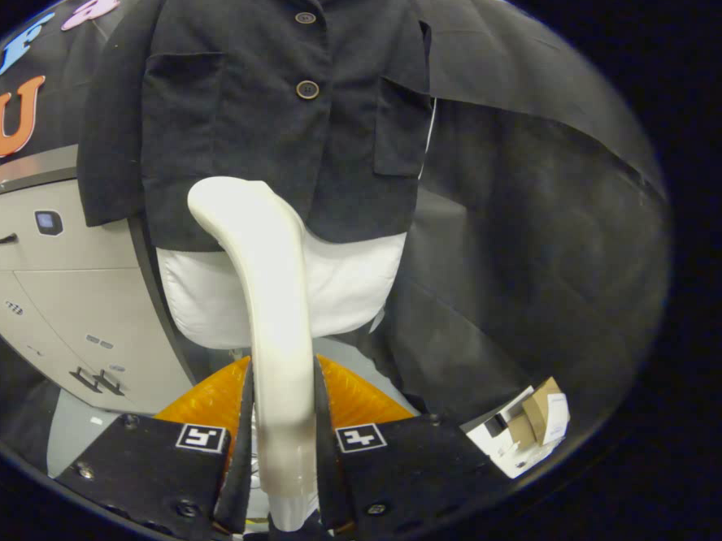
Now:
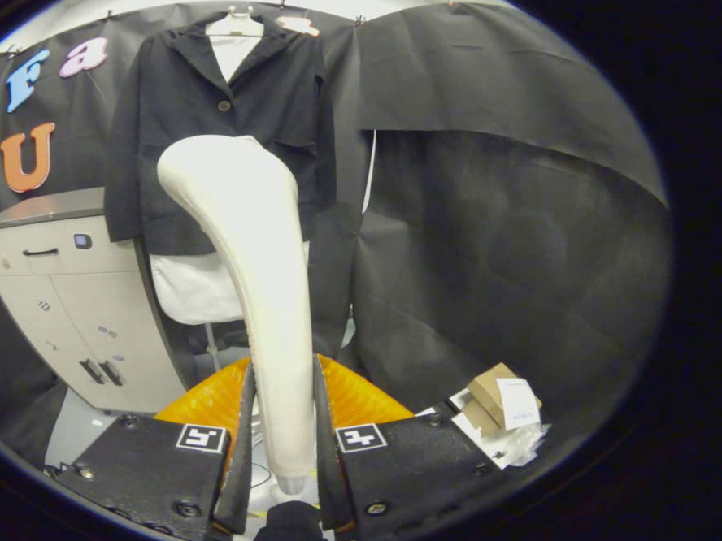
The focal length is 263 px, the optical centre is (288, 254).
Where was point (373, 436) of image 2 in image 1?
on the gripper
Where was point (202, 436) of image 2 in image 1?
on the gripper
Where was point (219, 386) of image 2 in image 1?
on the gripper
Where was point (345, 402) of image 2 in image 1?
on the gripper
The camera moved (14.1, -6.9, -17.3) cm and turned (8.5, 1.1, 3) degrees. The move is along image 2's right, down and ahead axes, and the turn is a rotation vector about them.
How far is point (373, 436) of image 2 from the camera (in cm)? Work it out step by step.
Match in image 1: it moves with the camera, so can't triangulate
Estimated depth ≈ 6.0 cm
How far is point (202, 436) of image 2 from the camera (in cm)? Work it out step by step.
Match in image 1: it moves with the camera, so can't triangulate
Estimated depth ≈ 5.9 cm
